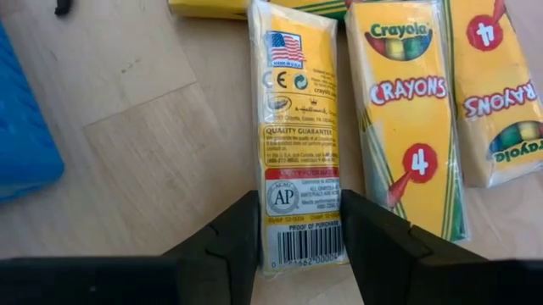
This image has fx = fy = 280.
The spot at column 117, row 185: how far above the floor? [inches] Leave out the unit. 0
